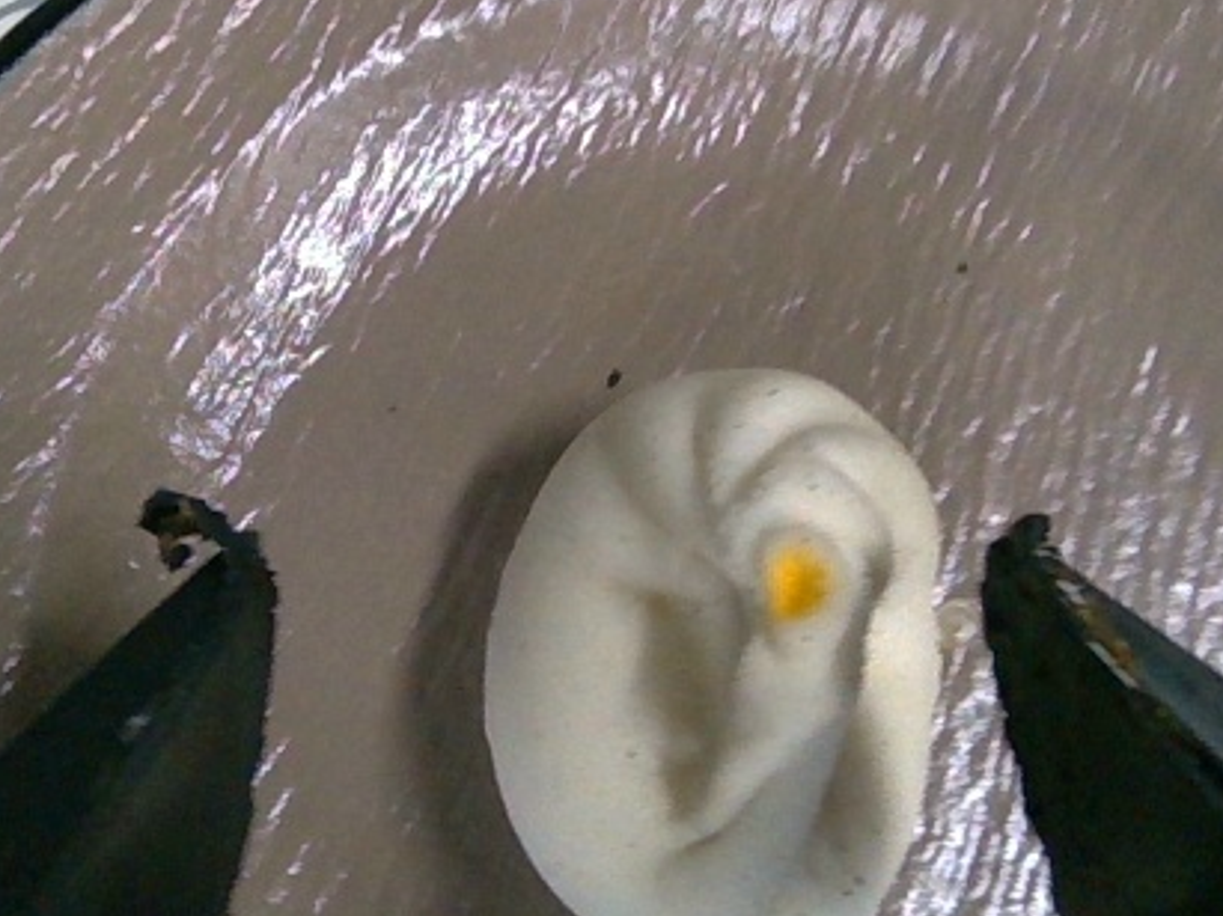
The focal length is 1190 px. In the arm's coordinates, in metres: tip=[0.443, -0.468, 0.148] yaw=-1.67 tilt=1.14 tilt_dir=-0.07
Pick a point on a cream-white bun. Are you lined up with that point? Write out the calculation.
Cream-white bun: pixel (709, 629)
Spot straight below the gripper: (613, 618)
Offset right in the picture ≈ 0.008 m
Offset up in the picture ≈ -0.002 m
Picture right, in the arm's axes = (cos(yaw), sin(yaw)) = (cos(-1.67), sin(-1.67)) = (-0.099, -0.995)
Picture up, in the arm's axes = (-sin(yaw), cos(yaw)) = (0.995, -0.099)
Move = offset right × picture right + offset up × picture up = 0.008 × (-0.099, -0.995) + (-0.002) × (0.995, -0.099) = (-0.003, -0.008) m
Goal = tip + move = (0.443, -0.468) + (-0.003, -0.008) = (0.440, -0.476) m
Distance to move = √((-0.003)² + (-0.008)²) = 0.009 m
Lined up (within 0.02 m)? 0.009 < 0.02, so yes
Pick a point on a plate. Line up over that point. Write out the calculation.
Plate: pixel (510, 114)
Spot straight below the gripper: (613, 618)
Offset right in the picture ≈ -0.011 m
Offset up in the picture ≈ 0.076 m
Picture right, in the arm's axes = (cos(yaw), sin(yaw)) = (cos(-1.67), sin(-1.67)) = (-0.099, -0.995)
Picture up, in the arm's axes = (-sin(yaw), cos(yaw)) = (0.995, -0.099)
Move = offset right × picture right + offset up × picture up = -0.011 × (-0.099, -0.995) + 0.076 × (0.995, -0.099) = (0.077, 0.003) m
Goal = tip + move = (0.443, -0.468) + (0.077, 0.003) = (0.520, -0.465) m
Distance to move = √(0.077² + 0.003²) = 0.077 m
Lined up before the move (within 0.02 m)? 0.077 ≥ 0.02, so no
